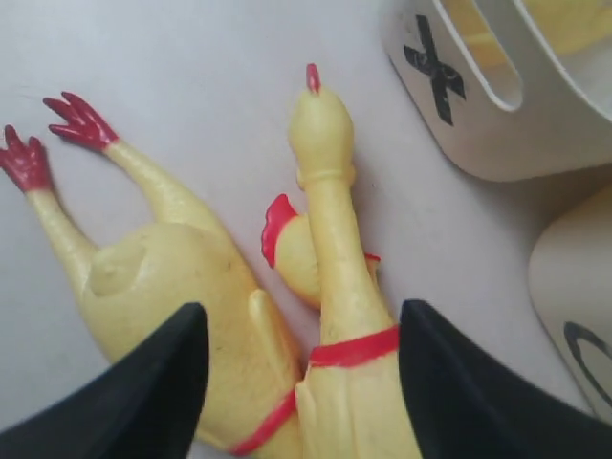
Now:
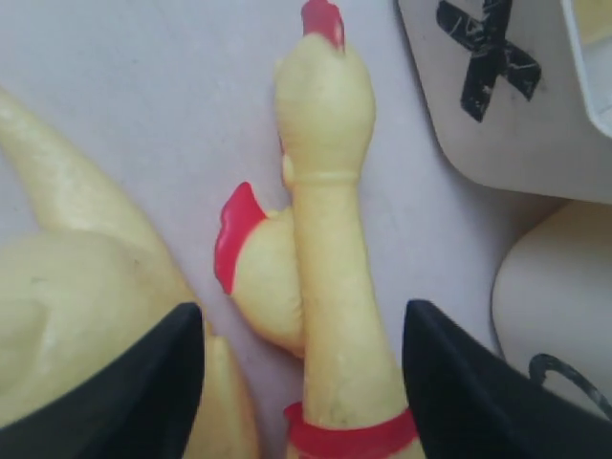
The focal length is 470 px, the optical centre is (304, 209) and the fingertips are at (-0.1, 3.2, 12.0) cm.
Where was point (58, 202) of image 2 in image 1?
[165, 210]
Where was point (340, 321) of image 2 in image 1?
[335, 271]
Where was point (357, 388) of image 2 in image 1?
[345, 314]
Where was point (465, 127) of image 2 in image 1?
[448, 133]
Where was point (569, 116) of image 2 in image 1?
[486, 103]
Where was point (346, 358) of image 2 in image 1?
[339, 295]
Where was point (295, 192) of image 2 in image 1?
[306, 190]
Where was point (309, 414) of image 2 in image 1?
[321, 340]
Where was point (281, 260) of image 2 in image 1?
[304, 240]
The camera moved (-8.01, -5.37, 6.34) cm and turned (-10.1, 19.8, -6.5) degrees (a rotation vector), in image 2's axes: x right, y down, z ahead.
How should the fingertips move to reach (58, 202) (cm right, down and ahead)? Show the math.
In image 1: (165, 210)
Lens distortion: small
With the camera's turn undone = (165, 210) rotated by (10.1, -19.8, 6.5) degrees = (-40, 88)
Parallax in y = 88 - 202 = -114 px
Pixels from centre = 88 - 209 = -121 px
Depth = (focal length × move down - pixels from centre × move ahead) / parallax = (470 × (-5.37) - (-121) × 6.34) / (-114) = (-2523.9 - (-767.14)) / (-114) = -1756.76 / (-114) = 15.4 cm
Right of the camera = (x - centre x) × depth / focal length = (58 - 304) × 15.4 / 470 = -8.1 cm
Down from the camera = (y - centre y) × depth / focal length = (202 - 209) × 15.4 / 470 = -0.2 cm
Offset = (right, down, depth) - fingertips = (-8.1, -0.2, 15.4) - (-0.1, 3.2, 12.0) = (-8.0, -3.4, 3.4) cm
Is that point where the fingertips would close? no
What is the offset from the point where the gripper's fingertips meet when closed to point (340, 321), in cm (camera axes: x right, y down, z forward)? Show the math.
In image 1: (335, 271)
Lens distortion: small
With the camera's turn undone = (335, 271) rotated by (10.1, -19.8, 6.5) degrees = (167, 182)
Parallax in x = 167 - 340 = -173 px
Pixels from centre = 167 - 304 = -137 px
Depth = (focal length × move right - pixels from centre × move ahead) / parallax = (470 × (-8.01) - (-137) × 6.34) / (-173) = (-3764.7 - (-868.58)) / (-173) = -2896.12 / (-173) = 16.7 cm
Right of the camera = (x - centre x) × depth / focal length = (340 - 304) × 16.7 / 470 = 1.3 cm
Down from the camera = (y - centre y) × depth / focal length = (321 - 209) × 16.7 / 470 = 4.0 cm
Offset = (right, down, depth) - fingertips = (1.3, 4.0, 16.7) - (-0.1, 3.2, 12.0) = (1.4, 0.8, 4.7) cm
Is that point where the fingertips would close? no
